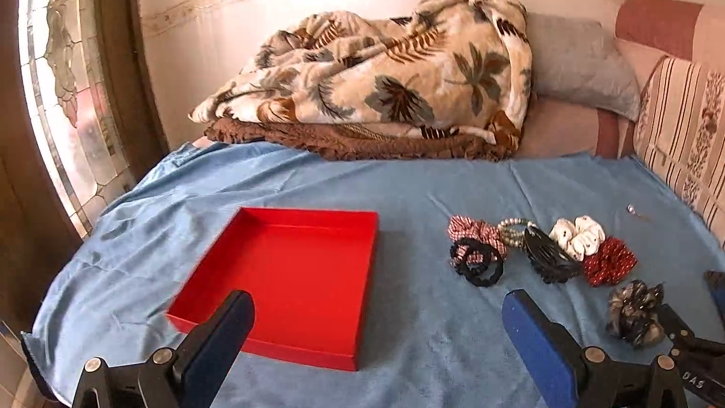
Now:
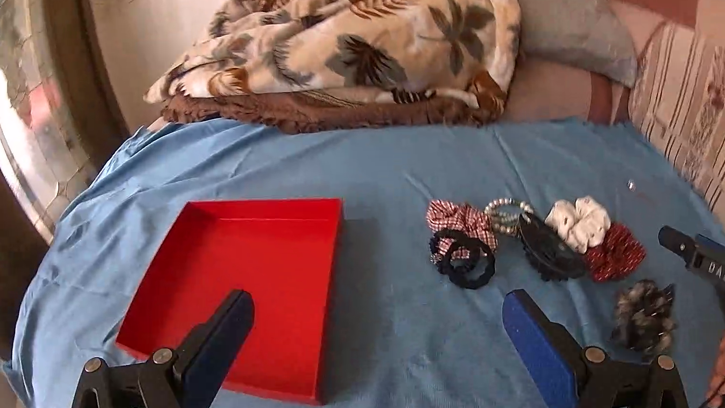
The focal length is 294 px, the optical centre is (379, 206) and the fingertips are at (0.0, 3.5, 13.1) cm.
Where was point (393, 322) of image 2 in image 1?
[417, 310]
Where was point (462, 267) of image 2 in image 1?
[477, 269]
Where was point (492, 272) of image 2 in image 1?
[500, 273]
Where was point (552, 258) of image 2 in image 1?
[553, 264]
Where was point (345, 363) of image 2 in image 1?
[376, 340]
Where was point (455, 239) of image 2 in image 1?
[470, 245]
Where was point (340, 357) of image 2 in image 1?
[372, 335]
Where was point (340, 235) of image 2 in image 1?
[374, 242]
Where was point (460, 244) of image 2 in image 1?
[475, 249]
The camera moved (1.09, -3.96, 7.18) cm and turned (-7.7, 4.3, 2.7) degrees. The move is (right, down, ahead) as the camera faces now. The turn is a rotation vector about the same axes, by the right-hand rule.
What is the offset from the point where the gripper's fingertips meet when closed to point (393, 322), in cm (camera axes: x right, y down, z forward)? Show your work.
Match in image 1: (417, 310)
Lens distortion: small
With the camera's turn undone = (417, 310) rotated by (7.7, -4.3, -2.7) degrees = (397, 265)
Parallax in y = 265 - 322 = -57 px
Pixels from centre = 265 - 206 = 59 px
Depth = (focal length * move down - pixels from centre * move ahead) / parallax = (294 * (-3.96) - 59 * 7.18) / (-57) = (-1164.24 - 423.62) / (-57) = -1587.86 / (-57) = 27.9 cm
Right of the camera ≈ 1.4 cm
Down from the camera ≈ 11.7 cm
Offset = (right, down, depth) - fingertips = (1.4, 11.7, 27.9) - (0.0, 3.5, 13.1) = (1.4, 8.2, 14.8) cm
Between the fingers? no
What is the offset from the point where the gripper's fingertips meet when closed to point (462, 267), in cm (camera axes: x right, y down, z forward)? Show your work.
Match in image 1: (477, 269)
Lens distortion: small
With the camera's turn undone = (477, 269) rotated by (7.7, -4.3, -2.7) degrees = (453, 224)
Parallax in y = 224 - 267 = -43 px
Pixels from centre = 224 - 206 = 18 px
Depth = (focal length * move down - pixels from centre * move ahead) / parallax = (294 * (-3.96) - 18 * 7.18) / (-43) = (-1164.24 - 129.24) / (-43) = -1293.48 / (-43) = 30.1 cm
Right of the camera ≈ 8.9 cm
Down from the camera ≈ 6.5 cm
Offset = (right, down, depth) - fingertips = (8.9, 6.5, 30.1) - (0.0, 3.5, 13.1) = (8.9, 3.0, 17.0) cm
Between the fingers? no
